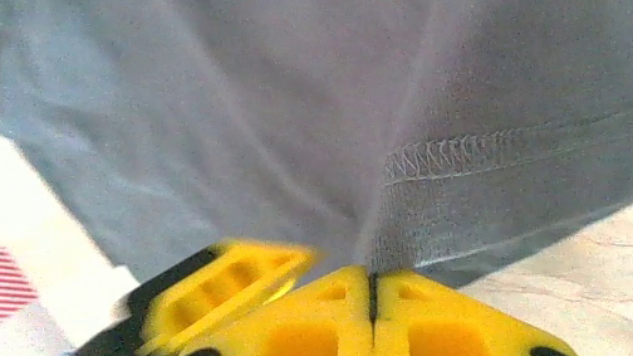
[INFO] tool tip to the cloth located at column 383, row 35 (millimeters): 120
